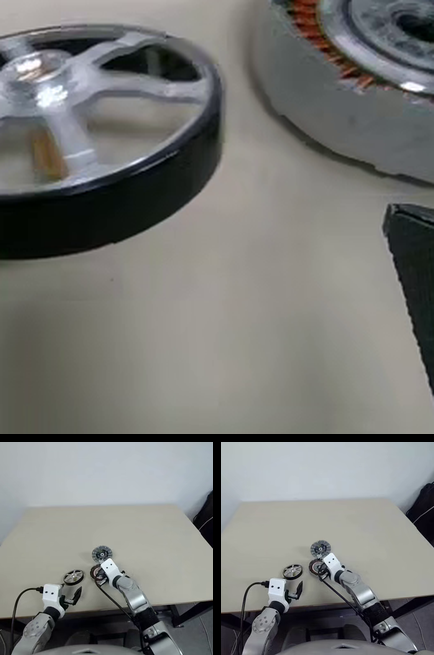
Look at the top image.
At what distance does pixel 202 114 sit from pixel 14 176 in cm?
5.4

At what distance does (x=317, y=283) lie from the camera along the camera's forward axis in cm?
15.6

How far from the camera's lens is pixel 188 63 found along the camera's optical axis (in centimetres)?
15.6

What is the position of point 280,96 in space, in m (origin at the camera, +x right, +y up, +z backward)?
(0.017, 0.034, -0.183)

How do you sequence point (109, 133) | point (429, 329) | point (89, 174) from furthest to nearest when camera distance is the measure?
1. point (109, 133)
2. point (89, 174)
3. point (429, 329)

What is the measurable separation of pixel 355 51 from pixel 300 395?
95 millimetres

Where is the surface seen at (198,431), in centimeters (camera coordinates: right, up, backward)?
(-0.4, -4.1, -12.8)

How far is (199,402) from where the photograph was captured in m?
0.13

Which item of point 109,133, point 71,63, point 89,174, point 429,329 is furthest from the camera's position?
point 109,133

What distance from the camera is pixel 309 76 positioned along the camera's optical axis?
0.17 meters

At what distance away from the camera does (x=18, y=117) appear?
134mm

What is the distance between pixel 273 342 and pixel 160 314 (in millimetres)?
25

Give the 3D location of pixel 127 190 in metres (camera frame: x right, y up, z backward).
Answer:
(-0.017, 0.005, -0.121)

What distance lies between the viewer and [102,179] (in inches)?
4.68

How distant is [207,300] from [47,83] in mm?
60

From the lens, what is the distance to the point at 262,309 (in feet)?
0.48

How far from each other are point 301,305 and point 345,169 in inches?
1.91

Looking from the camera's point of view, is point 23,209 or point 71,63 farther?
point 71,63

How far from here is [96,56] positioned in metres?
0.15

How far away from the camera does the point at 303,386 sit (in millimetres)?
137

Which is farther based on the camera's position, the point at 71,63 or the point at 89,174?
the point at 71,63

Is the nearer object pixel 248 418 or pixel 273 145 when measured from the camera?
pixel 248 418

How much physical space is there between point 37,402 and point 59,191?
4.2cm
